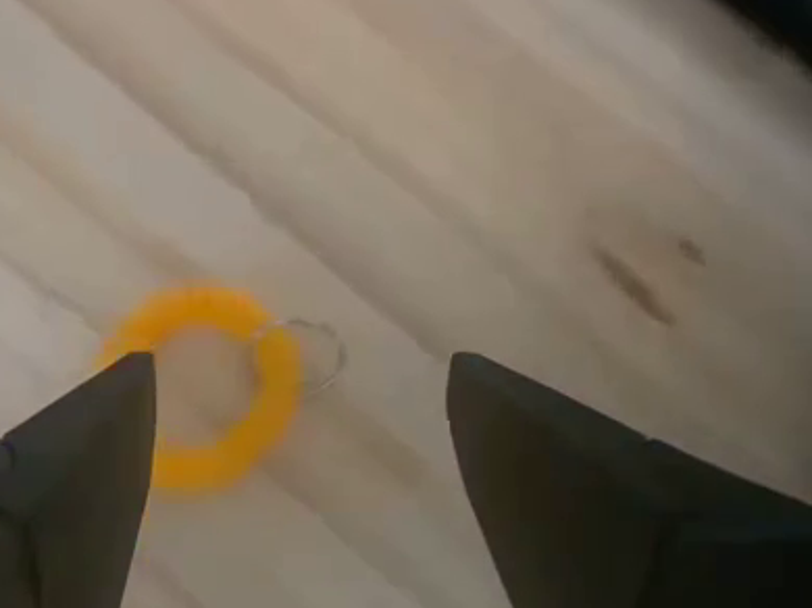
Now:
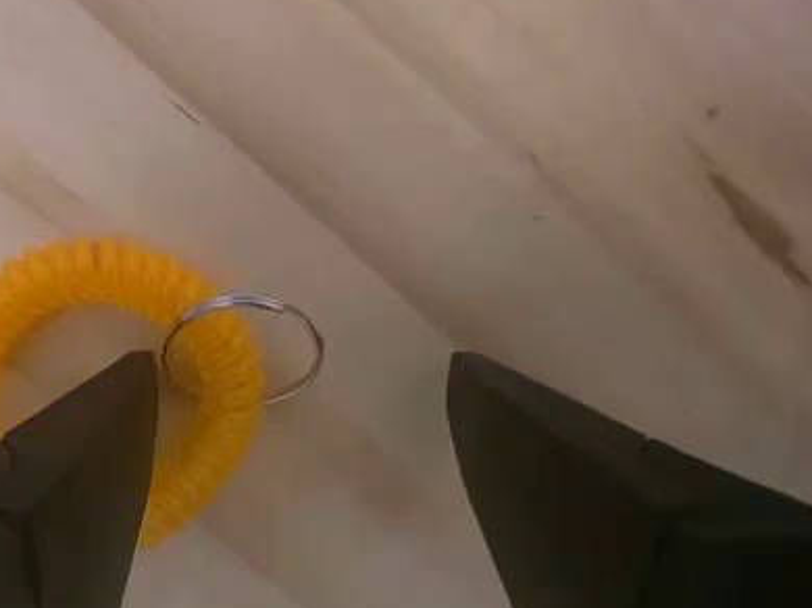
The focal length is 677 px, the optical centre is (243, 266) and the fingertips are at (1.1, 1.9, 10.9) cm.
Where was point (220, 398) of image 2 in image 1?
[279, 385]
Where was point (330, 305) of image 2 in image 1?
[350, 329]
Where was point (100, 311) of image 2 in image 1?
[202, 331]
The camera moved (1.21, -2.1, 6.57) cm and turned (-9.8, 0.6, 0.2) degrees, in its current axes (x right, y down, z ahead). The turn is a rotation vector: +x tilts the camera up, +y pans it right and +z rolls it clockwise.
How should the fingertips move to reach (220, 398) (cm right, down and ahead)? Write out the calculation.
Match in image 1: (279, 385)
Lens distortion: small
Corrected for the turn = (279, 385) rotated by (9.8, -0.6, -0.2) degrees = (272, 268)
Disparity in y = 268 - 398 = -130 px
Pixels from centre = 268 - 266 = 2 px
Depth = (focal length × move down - pixels from centre × move ahead) / disparity = (677 × (-2.1) - 2 × 6.57) / (-130) = (-1421.7 - 13.14) / (-130) = -1434.84 / (-130) = 11.0 cm
Right of the camera = (x - centre x) × depth / focal length = (220 - 243) × 11.0 / 677 = -0.4 cm
Down from the camera = (y - centre y) × depth / focal length = (398 - 266) × 11.0 / 677 = 2.1 cm
From the fingertips = (right, down, depth) - fingertips = (-0.4, 2.1, 11.0) - (1.1, 1.9, 10.9) = (-1.5, 0.2, 0.1) cm
Is that point where the fingertips would close? yes
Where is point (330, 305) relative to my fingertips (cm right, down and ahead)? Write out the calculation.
Match in image 1: (350, 329)
Lens distortion: small
Corrected for the turn = (350, 329) rotated by (9.8, -0.6, -0.2) degrees = (343, 213)
Disparity in y = 213 - 305 = -92 px
Pixels from centre = 213 - 266 = -53 px
Depth = (focal length × move down - pixels from centre × move ahead) / disparity = (677 × (-2.1) - (-53) × 6.57) / (-92) = (-1421.7 - (-348.21)) / (-92) = -1073.49 / (-92) = 11.7 cm
Right of the camera = (x - centre x) × depth / focal length = (330 - 243) × 11.7 / 677 = 1.5 cm
Down from the camera = (y - centre y) × depth / focal length = (305 - 266) × 11.7 / 677 = 0.7 cm
From the fingertips = (right, down, depth) - fingertips = (1.5, 0.7, 11.7) - (1.1, 1.9, 10.9) = (0.4, -1.2, 0.8) cm
Is that point where the fingertips would close? maybe
